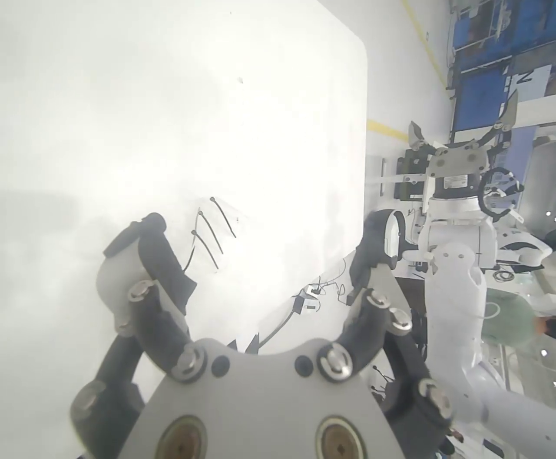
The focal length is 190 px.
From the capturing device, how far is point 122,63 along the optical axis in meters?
0.200

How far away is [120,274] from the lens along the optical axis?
0.084 meters

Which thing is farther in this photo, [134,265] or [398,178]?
[398,178]

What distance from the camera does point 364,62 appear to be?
545 millimetres

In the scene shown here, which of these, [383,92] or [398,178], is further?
[383,92]

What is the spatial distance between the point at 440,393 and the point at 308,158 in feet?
1.371

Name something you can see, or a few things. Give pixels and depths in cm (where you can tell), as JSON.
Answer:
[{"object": "zip ties", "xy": [211, 233]}, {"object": "desk", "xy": [260, 109], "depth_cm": 32.3}]

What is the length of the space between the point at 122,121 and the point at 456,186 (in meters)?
0.492

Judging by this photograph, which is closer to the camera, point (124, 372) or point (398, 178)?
point (124, 372)

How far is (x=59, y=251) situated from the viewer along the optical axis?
18.6 centimetres

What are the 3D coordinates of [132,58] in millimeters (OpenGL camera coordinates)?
(-143, 179, -204)

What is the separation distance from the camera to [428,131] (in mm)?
3376

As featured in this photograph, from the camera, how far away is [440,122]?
12.491 feet

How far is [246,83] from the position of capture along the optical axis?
30.0 centimetres

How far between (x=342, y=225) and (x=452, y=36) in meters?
5.706

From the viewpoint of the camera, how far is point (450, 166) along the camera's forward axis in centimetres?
32.9

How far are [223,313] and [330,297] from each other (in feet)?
6.110

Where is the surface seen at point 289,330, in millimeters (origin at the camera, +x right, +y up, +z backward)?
(180, -836, -1578)
